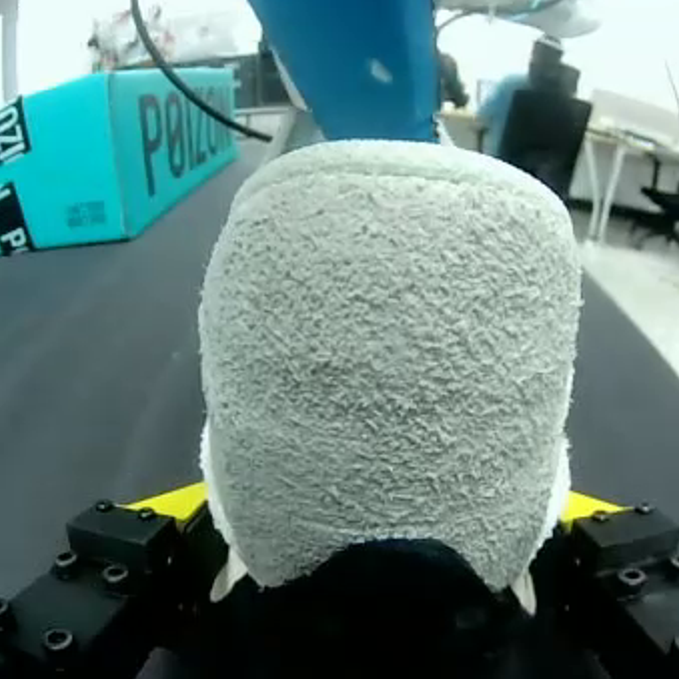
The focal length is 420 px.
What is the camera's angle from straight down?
56°
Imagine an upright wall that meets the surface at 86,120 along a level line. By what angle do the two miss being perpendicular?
88°
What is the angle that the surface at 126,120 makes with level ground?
89°
